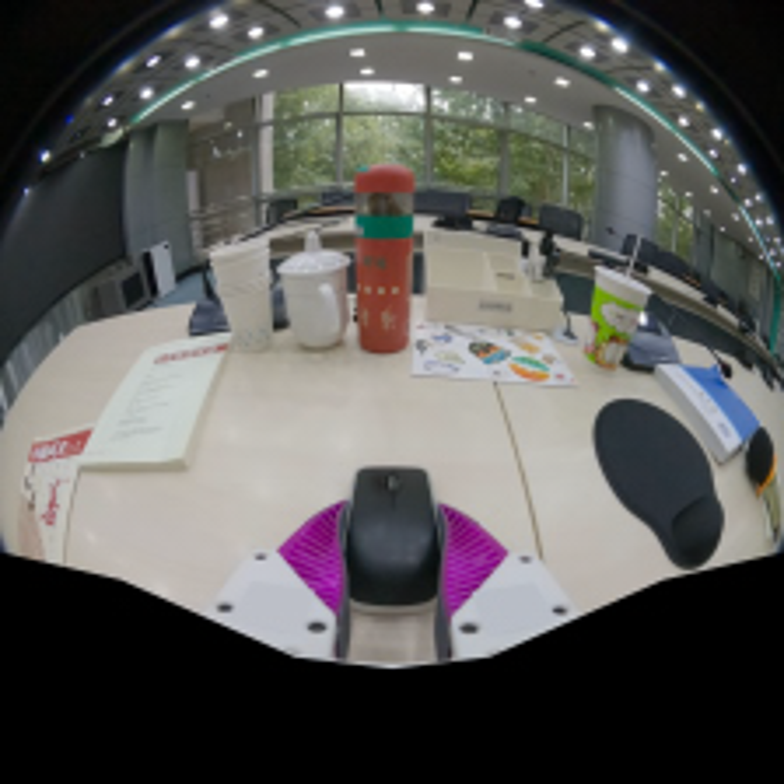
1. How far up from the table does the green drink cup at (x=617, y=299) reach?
13.3 centimeters
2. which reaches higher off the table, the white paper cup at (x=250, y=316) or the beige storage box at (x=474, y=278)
The beige storage box
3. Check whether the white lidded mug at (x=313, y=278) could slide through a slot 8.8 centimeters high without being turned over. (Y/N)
N
